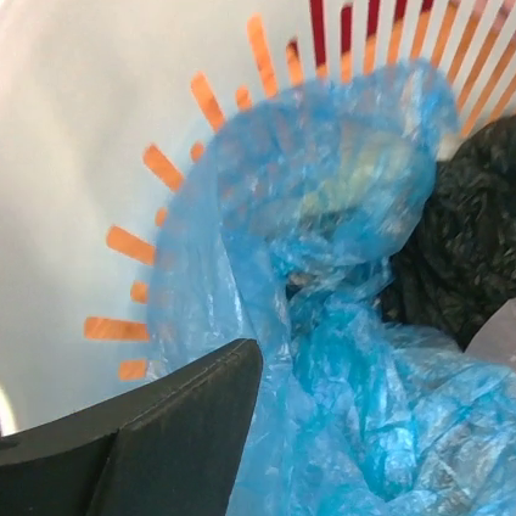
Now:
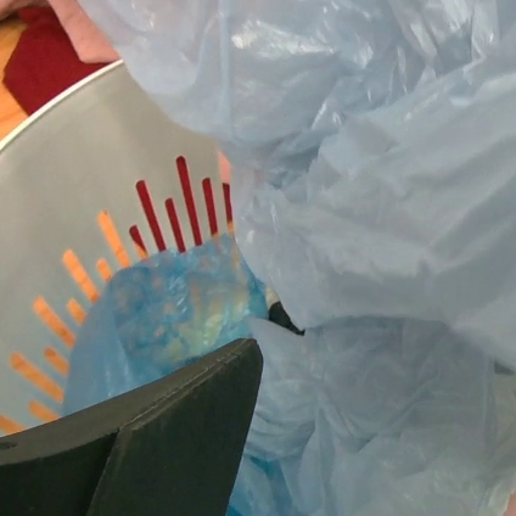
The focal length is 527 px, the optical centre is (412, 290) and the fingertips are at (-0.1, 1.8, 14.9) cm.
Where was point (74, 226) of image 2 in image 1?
[212, 37]
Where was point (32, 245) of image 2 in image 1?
[151, 62]
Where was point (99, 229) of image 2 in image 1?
[245, 42]
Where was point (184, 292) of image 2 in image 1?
[331, 141]
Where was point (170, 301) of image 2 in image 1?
[312, 151]
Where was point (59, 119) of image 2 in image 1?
out of view
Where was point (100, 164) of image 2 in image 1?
out of view
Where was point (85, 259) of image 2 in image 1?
[220, 85]
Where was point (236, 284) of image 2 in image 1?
[399, 134]
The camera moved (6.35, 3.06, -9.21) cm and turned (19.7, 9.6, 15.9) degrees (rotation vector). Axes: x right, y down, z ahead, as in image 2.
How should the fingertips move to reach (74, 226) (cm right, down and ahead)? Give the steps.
Same point in image 1: (212, 37)
Lens distortion: small
With the camera's turn undone = (212, 37) rotated by (-19.7, -9.6, -15.9) degrees = (86, 296)
Shift in y = 296 - 226 = 70 px
Pixels from centre = 296 - 290 = 6 px
Depth = (focal length × move down - pixels from centre × move ahead) / shift = (527 × 3.06 - 6 × (-9.21)) / 70 = (1612.62 - (-55.26)) / 70 = 1667.88 / 70 = 23.8 cm
Right of the camera ≈ -15.4 cm
Down from the camera ≈ -2.9 cm
Offset = (right, down, depth) - fingertips = (-15.4, -2.9, 23.8) - (-0.1, 1.8, 14.9) = (-15.3, -4.7, 8.9) cm
Would closing now pinch that exact spot? no
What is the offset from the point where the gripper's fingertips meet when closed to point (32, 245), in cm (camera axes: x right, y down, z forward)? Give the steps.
Same point in image 1: (151, 62)
Lens distortion: small
With the camera's turn undone = (151, 62) rotated by (-19.7, -9.6, -15.9) degrees = (20, 335)
Shift in y = 335 - 245 = 90 px
Pixels from centre = 335 - 290 = 45 px
Depth = (focal length × move down - pixels from centre × move ahead) / shift = (527 × 3.06 - 45 × (-9.21)) / 90 = (1612.62 - (-414.45)) / 90 = 2027.07 / 90 = 22.5 cm
Right of the camera ≈ -16.5 cm
Down from the camera ≈ -1.9 cm
Offset = (right, down, depth) - fingertips = (-16.5, -1.9, 22.5) - (-0.1, 1.8, 14.9) = (-16.4, -3.7, 7.6) cm
Would closing now pinch that exact spot? no
